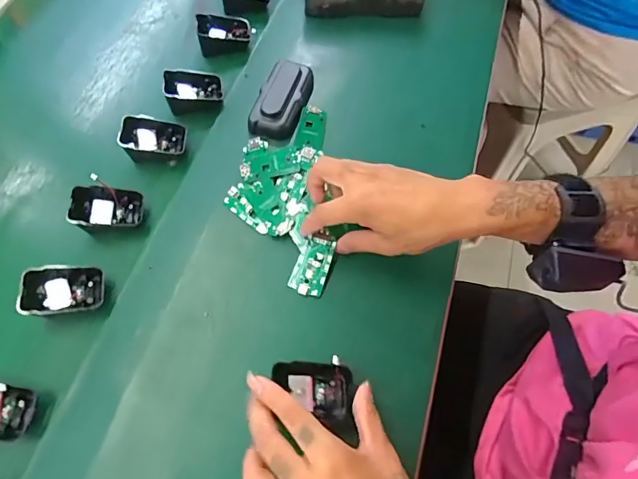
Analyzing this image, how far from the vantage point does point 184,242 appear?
1.354 feet

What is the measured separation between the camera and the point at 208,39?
1.695 ft

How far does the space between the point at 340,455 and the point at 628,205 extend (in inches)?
11.56

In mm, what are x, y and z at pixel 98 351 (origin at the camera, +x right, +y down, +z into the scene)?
(-191, 96, 353)

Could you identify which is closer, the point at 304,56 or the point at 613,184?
the point at 613,184

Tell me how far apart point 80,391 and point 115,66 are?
416mm

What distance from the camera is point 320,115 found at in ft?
1.58

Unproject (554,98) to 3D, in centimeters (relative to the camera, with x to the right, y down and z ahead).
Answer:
(41.9, -25.3, 78.3)

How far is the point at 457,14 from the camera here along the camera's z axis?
58.4 centimetres

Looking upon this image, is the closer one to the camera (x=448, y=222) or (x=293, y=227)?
(x=448, y=222)

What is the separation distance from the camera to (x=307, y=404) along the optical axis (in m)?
0.35

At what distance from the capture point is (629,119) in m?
0.92

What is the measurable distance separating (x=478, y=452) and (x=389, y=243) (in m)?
0.29

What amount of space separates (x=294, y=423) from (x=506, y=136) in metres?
0.84

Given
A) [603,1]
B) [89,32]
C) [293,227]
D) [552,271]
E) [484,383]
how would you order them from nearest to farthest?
[552,271], [293,227], [484,383], [603,1], [89,32]

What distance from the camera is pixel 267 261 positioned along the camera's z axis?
420 millimetres

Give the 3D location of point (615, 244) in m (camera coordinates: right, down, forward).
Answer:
(0.244, 0.003, 0.367)

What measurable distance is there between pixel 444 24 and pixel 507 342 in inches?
16.80

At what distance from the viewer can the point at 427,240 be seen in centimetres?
34.7

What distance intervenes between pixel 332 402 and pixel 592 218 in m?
0.25

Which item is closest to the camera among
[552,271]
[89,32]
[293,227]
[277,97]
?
[552,271]

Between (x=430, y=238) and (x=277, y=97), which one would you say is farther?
(x=277, y=97)

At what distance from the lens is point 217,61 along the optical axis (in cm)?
55.6
